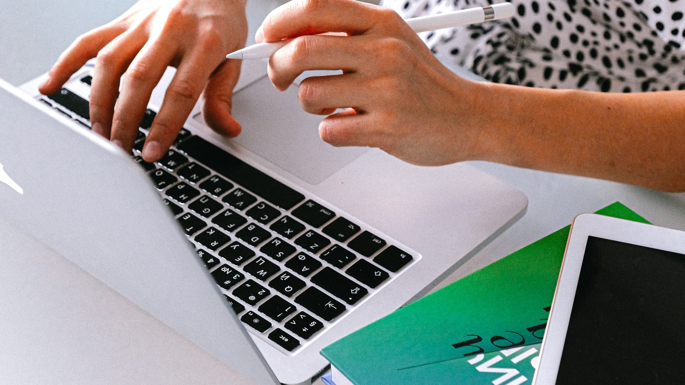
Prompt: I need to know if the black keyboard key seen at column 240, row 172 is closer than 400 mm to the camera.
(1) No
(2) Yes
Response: 1

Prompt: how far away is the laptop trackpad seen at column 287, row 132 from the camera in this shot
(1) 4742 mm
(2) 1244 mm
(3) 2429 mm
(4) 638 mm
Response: 4

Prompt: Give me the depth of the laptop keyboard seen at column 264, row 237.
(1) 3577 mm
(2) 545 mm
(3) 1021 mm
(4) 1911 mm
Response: 2

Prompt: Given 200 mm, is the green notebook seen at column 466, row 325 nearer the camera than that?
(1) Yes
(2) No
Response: 2

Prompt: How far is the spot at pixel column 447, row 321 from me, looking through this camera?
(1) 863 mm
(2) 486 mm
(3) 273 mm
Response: 2

